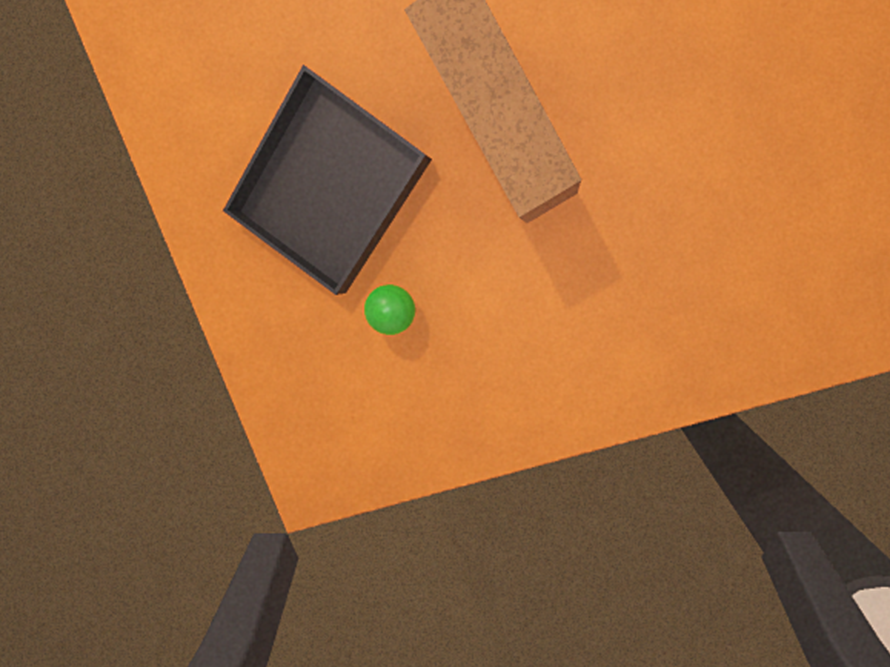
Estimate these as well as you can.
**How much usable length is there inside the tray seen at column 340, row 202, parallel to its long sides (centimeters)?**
About 13 centimetres

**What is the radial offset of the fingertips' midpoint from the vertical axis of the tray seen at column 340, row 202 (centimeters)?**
About 23 centimetres

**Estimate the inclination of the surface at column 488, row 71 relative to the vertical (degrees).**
About 90 deg

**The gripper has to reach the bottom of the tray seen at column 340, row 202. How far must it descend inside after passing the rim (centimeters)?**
About 2 centimetres

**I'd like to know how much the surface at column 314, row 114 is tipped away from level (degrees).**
About 0 deg

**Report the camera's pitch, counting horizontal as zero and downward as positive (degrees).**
About 74 deg

